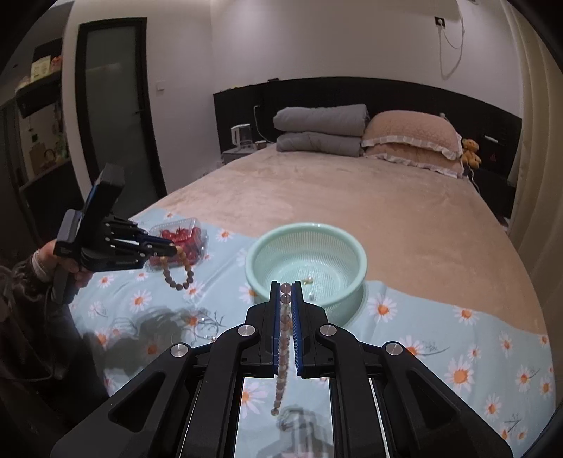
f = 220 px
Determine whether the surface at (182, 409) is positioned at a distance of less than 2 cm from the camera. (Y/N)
N.

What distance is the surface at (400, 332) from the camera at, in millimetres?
Approx. 290 mm.

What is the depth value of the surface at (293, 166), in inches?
Approx. 43.3 in.

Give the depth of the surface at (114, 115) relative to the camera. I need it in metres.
Approx. 1.197 m.

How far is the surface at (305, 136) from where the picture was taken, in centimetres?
Approx. 134.5 cm.

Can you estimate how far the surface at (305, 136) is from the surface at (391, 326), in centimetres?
Approx. 131.8 cm.

